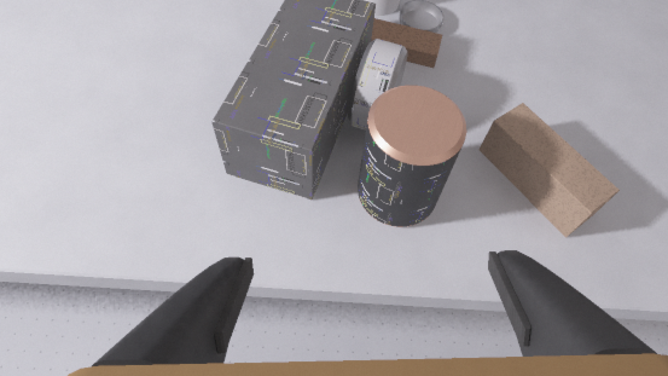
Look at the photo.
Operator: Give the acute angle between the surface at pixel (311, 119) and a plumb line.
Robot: 90°
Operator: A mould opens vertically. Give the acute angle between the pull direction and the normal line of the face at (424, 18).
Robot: 1°
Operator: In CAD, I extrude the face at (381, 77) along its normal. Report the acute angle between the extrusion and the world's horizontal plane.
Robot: 60°
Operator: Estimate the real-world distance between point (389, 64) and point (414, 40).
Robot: 0.125 meters
